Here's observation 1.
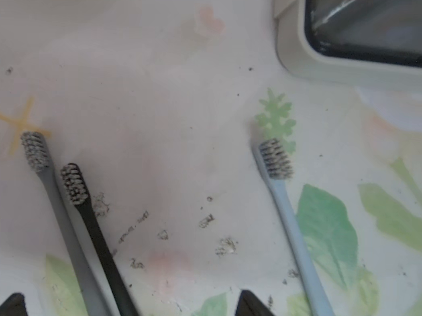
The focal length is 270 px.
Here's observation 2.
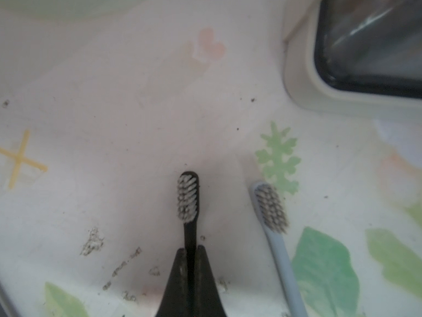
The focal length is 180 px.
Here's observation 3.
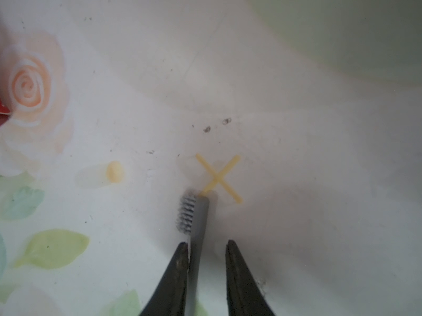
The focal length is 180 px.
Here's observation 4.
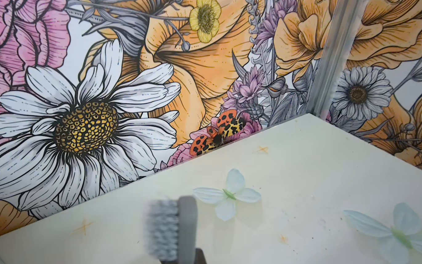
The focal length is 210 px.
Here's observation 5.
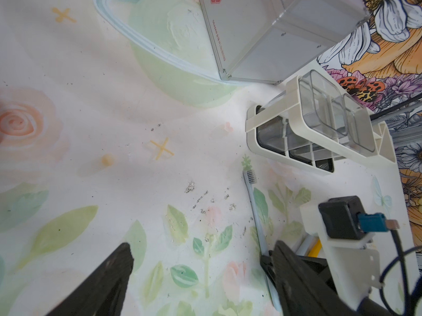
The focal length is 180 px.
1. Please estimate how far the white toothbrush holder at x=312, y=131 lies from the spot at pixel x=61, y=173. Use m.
0.281 m
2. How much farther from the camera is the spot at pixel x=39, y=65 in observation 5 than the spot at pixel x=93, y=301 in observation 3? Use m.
0.060 m
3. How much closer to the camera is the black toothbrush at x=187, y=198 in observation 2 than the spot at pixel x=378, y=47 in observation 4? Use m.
0.409 m
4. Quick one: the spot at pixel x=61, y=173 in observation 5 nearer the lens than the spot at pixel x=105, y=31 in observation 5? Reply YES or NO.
YES
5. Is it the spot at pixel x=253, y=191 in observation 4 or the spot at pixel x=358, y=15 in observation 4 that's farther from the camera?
The spot at pixel x=358, y=15 in observation 4
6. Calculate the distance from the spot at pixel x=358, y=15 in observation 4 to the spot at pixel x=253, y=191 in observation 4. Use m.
0.429 m
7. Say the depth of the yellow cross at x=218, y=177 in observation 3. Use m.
0.097 m
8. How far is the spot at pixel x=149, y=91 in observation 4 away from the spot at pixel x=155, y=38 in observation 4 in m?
0.078 m
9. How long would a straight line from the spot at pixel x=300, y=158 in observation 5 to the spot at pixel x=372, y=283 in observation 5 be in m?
0.196 m
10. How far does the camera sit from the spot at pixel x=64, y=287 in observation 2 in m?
0.095 m
